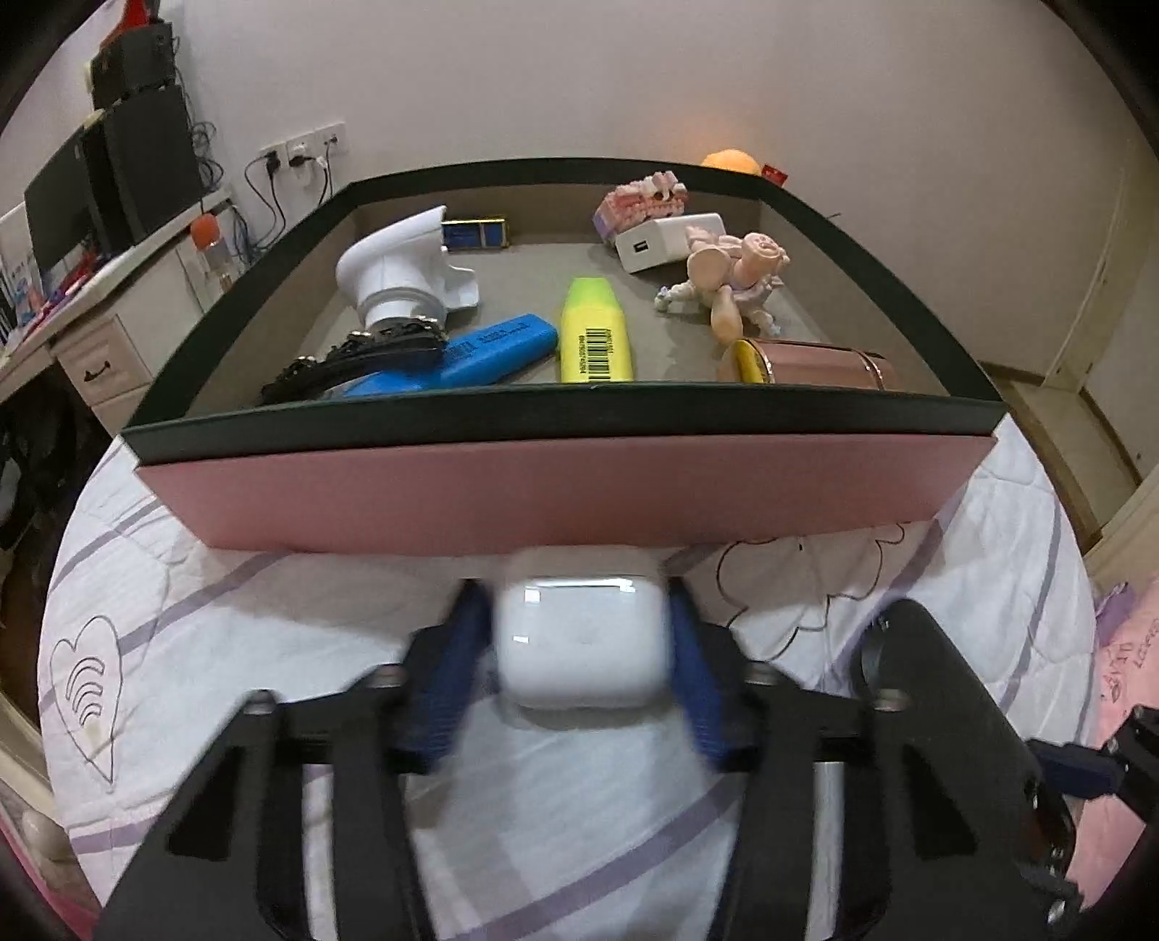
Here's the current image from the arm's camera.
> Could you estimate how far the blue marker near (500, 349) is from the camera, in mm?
roughly 161 millimeters
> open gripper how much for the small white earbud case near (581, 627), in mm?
roughly 41 millimeters
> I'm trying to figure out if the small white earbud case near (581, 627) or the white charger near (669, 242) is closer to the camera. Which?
the small white earbud case
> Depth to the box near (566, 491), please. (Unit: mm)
roughly 103 millimeters
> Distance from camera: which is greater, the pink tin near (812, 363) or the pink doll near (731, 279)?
the pink doll
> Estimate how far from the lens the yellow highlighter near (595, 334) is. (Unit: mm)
roughly 160 millimeters
